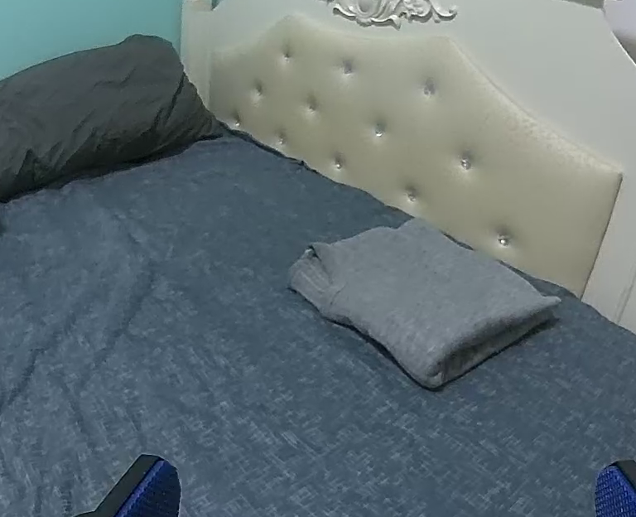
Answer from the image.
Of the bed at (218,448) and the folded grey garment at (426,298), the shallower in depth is the bed.
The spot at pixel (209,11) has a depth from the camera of 129.2 centimeters.
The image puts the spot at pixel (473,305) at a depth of 56.6 centimeters.
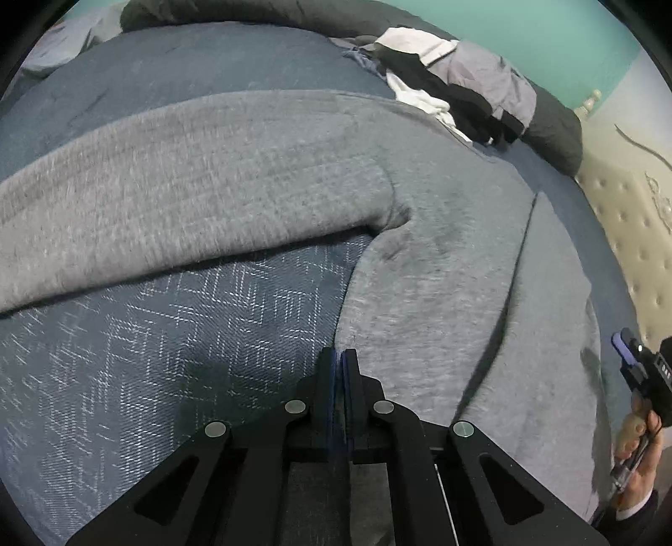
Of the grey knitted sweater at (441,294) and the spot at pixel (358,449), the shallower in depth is the spot at pixel (358,449).
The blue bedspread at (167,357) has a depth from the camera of 9.4 centimeters.
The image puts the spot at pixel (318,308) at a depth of 13.0 centimeters.
